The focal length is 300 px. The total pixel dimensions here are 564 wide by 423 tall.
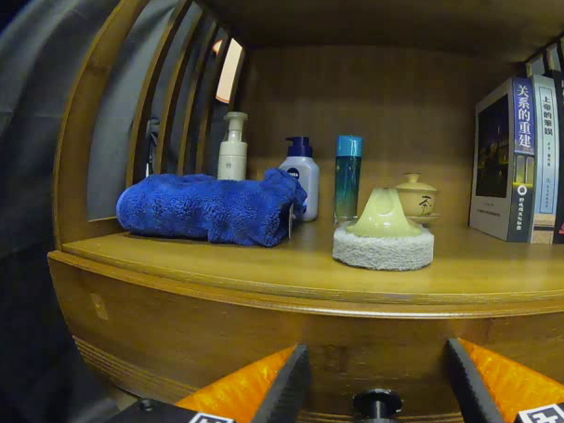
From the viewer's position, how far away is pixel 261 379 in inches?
4.32

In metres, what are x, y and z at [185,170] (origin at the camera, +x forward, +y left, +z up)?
(0.442, 0.153, 0.070)

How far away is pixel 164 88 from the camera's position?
36.8 cm

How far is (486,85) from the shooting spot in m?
0.395

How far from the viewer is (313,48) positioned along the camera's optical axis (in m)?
0.498

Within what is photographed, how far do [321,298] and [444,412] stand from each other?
11.2 cm

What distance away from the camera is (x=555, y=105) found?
0.222 meters

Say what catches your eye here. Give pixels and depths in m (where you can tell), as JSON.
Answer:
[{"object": "teal tube", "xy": [347, 177], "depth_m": 0.444}, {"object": "table", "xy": [518, 274]}, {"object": "pale yellow-green cone", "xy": [383, 216]}, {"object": "small lidded cup", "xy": [417, 197], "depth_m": 0.388}, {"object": "cream pump bottle", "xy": [231, 146], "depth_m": 0.486}, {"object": "white bottle", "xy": [300, 172]}]

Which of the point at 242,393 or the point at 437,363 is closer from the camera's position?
the point at 242,393

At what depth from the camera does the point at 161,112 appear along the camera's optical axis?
1.217 feet

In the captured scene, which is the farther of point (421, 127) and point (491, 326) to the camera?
point (421, 127)

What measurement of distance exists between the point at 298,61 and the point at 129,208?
432 mm

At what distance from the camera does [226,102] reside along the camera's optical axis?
1.722 ft

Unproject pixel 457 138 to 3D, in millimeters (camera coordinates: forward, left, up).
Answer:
(426, -286, 146)

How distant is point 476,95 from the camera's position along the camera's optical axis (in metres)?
0.405

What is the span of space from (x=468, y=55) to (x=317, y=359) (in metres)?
0.585

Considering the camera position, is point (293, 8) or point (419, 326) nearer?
point (419, 326)
